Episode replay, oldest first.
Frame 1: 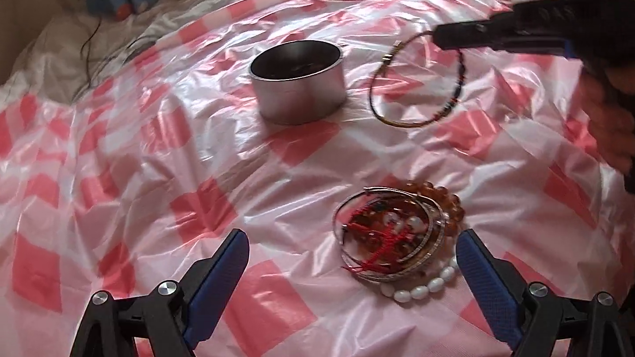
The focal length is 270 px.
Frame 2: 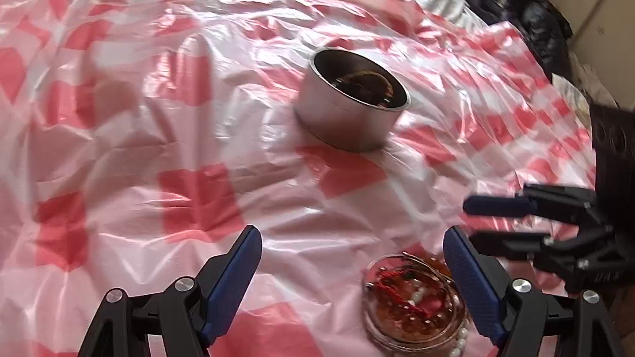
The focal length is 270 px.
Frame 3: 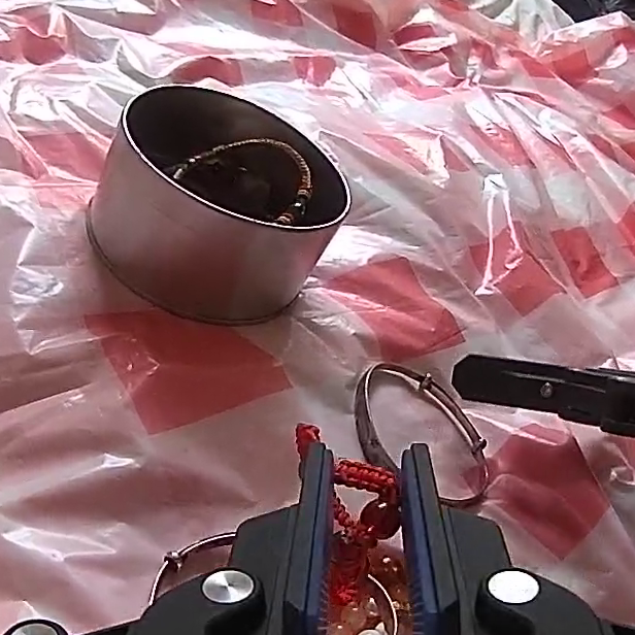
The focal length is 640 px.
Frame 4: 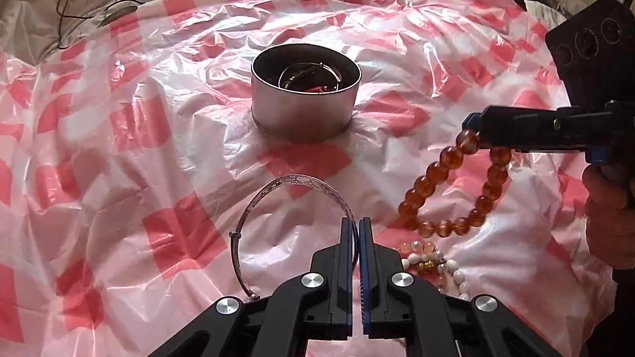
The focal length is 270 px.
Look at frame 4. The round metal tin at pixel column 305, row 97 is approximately 0.09 meters in width.
